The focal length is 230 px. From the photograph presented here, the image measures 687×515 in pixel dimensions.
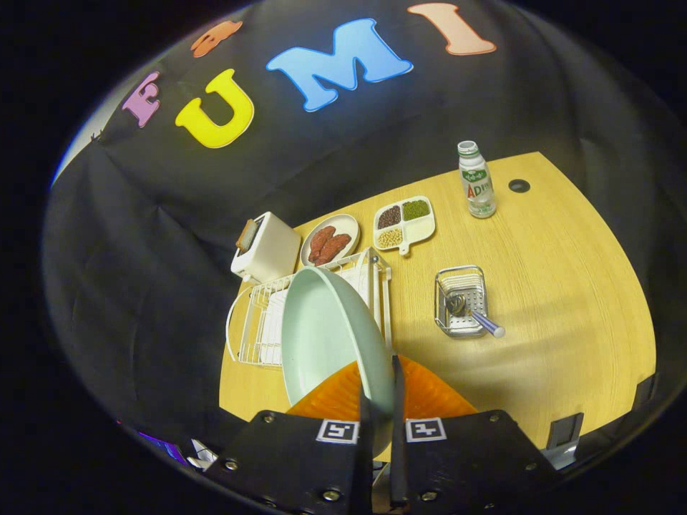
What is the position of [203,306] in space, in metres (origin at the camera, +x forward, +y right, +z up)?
(0.916, -0.653, -0.240)

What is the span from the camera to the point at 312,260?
66.5 centimetres

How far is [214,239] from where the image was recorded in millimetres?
1007

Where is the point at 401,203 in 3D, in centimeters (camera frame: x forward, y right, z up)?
(59.7, 15.1, 16.7)

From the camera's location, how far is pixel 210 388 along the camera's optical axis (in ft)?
2.435

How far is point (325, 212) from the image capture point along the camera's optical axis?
89.4 centimetres

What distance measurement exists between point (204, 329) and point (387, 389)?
1058mm

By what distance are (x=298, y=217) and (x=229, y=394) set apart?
0.802m

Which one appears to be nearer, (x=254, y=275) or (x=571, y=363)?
(x=571, y=363)

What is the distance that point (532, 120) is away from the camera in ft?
1.400

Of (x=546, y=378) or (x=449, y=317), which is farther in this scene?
(x=449, y=317)

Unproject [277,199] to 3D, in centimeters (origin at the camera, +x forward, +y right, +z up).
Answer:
(84.3, -25.7, 25.1)

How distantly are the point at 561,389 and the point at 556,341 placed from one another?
91mm

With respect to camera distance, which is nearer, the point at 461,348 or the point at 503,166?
the point at 461,348

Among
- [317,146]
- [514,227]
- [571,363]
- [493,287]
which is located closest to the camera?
[571,363]

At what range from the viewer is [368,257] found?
1.466ft

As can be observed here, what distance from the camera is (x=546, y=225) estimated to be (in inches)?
13.07

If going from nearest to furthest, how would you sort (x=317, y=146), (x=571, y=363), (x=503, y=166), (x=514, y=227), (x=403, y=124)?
(x=571, y=363), (x=514, y=227), (x=503, y=166), (x=403, y=124), (x=317, y=146)

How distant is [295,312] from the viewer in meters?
0.253

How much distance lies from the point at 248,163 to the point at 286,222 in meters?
0.329

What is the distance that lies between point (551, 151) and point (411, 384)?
93.2cm

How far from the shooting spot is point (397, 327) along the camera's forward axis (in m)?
0.412

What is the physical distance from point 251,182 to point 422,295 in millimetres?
724
